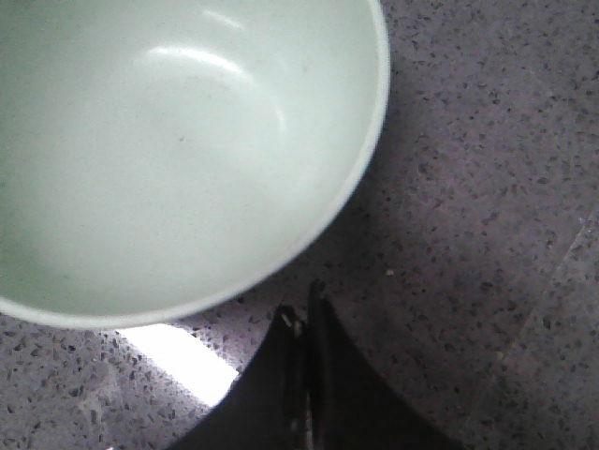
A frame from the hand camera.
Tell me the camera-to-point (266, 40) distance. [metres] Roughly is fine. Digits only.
0.16
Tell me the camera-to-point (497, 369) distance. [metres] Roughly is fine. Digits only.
0.14
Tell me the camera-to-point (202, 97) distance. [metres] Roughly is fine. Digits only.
0.16
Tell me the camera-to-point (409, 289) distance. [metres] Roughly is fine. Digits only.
0.15
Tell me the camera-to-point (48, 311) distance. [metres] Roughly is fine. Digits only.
0.10
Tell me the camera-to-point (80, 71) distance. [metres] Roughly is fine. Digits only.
0.16
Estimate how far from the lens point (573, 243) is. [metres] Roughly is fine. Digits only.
0.15
